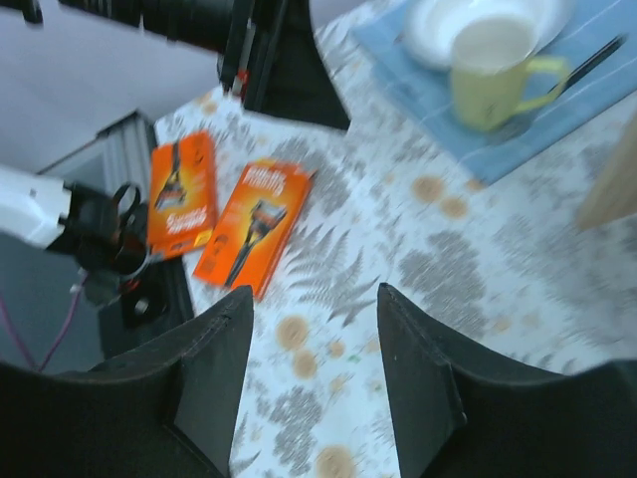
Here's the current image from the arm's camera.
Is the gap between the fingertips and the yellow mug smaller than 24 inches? Yes
